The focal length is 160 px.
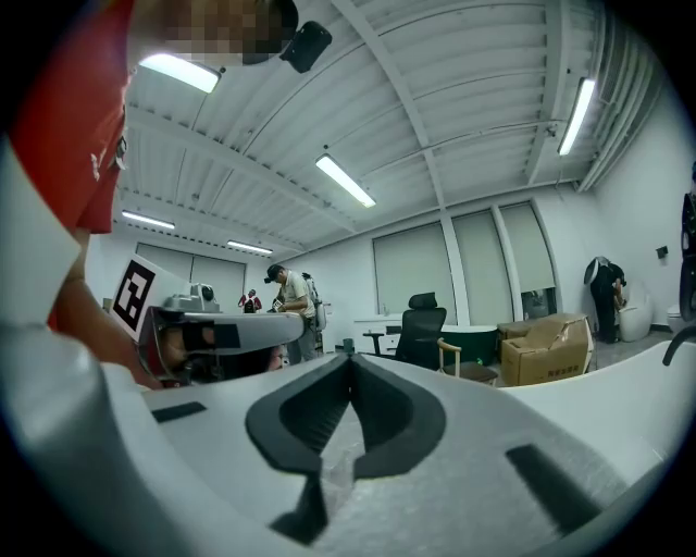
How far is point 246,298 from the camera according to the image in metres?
4.500

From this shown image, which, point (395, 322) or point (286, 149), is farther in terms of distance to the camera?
point (395, 322)

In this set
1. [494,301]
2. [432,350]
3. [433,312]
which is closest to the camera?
[432,350]

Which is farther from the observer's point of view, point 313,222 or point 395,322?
point 313,222

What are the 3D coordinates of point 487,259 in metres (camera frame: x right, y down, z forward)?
(2.711, -0.301, 2.667)

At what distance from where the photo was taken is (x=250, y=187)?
8.084ft

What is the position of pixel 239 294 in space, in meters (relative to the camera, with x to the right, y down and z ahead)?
(-3.812, 0.678, 5.064)

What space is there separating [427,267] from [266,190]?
349.4 cm

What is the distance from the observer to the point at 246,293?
5039 millimetres

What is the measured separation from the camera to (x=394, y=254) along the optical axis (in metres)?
3.709

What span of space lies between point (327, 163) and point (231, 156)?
4.341ft

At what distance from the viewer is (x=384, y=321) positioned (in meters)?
3.022

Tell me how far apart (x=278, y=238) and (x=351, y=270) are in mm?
2364

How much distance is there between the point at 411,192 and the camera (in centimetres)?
286.2

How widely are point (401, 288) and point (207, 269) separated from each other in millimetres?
5706

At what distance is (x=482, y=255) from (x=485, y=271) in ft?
1.089

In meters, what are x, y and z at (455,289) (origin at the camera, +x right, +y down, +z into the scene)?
(2.059, 0.297, 2.884)

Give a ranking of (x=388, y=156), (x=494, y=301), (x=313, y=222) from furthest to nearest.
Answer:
1. (x=313, y=222)
2. (x=494, y=301)
3. (x=388, y=156)

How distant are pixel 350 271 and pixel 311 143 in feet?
9.624

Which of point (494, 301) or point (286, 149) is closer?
point (286, 149)

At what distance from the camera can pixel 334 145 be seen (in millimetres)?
1855

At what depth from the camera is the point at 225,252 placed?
474.4 centimetres

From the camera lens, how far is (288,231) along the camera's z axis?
4.234 metres
